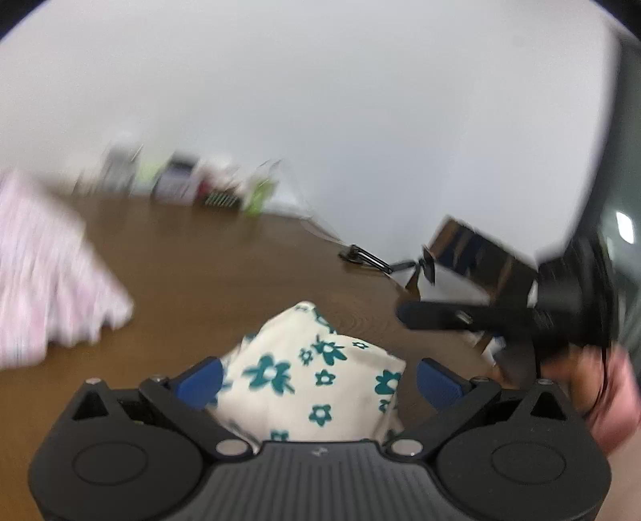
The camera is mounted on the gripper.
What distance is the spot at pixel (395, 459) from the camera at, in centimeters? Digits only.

5.7

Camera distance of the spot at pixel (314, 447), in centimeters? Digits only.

6.0

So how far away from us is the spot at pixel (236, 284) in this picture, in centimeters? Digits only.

37.6

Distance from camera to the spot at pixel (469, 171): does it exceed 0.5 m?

yes

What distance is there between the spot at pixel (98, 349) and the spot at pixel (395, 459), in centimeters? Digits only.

24.3

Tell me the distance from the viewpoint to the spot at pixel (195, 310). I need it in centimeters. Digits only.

29.5

